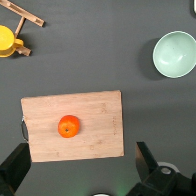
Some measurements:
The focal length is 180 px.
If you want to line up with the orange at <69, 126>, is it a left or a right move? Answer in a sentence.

To line up with the orange at <69, 126>, the gripper must shift left.

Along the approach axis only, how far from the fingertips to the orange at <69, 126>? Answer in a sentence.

Along where the gripper points, the separation between its tips and the orange at <69, 126> is 38.9 cm.

